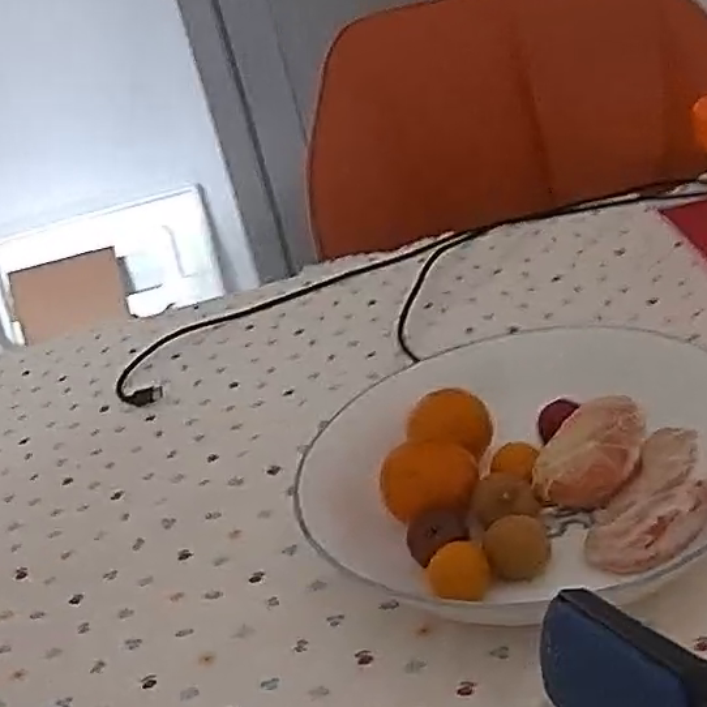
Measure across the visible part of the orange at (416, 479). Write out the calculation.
Actual size ~ 4.2 cm
Endpoints: (381, 488), (476, 465)
Size in pixels = sqrt((476 - 381)**2 + (488 - 465)**2) = 98 px
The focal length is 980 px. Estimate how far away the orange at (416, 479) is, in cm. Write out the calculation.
Depth = focal length * actual size / size in pixels = 980 * 4.2 / 98 = 42.0 cm
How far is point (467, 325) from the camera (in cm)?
60.3
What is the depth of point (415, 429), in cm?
44.3
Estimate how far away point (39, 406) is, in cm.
67.9
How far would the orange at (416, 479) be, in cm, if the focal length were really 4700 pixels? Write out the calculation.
Depth = focal length * actual size / size in pixels = 4700 * 4.2 / 98 = 201.4 cm
